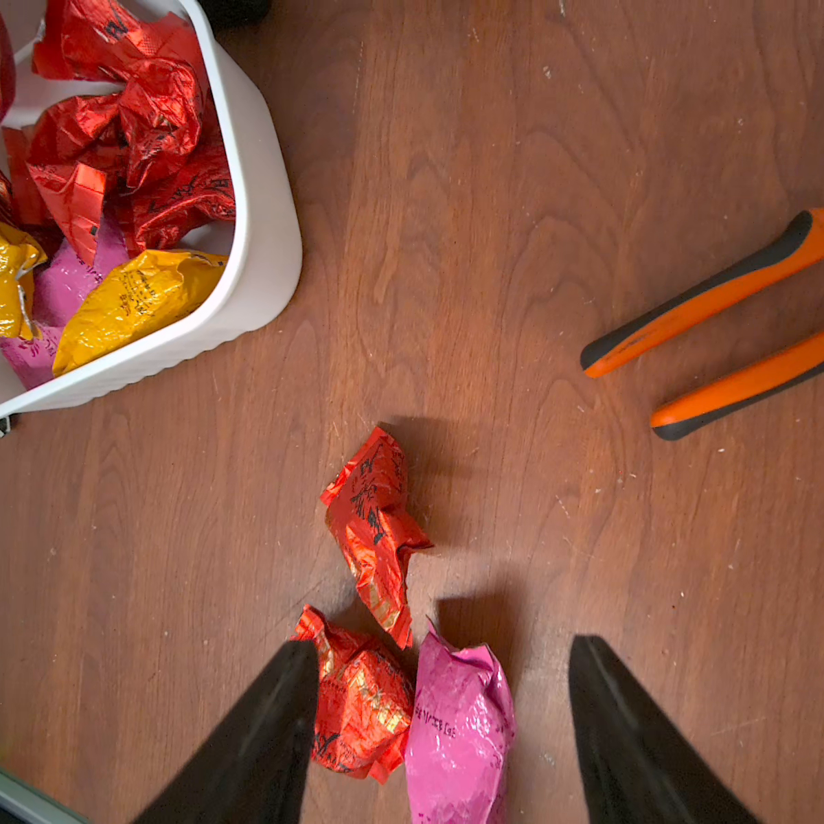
What move in the plane at right angles to the fingers makes the tool tip face the pink bag seen at (461,730) head-on? Right: 0.5 cm; down: 11.3 cm
Along the approach vector, what's the offset from the TCP to the pink bag seen at (461,730)? ~5.5 cm
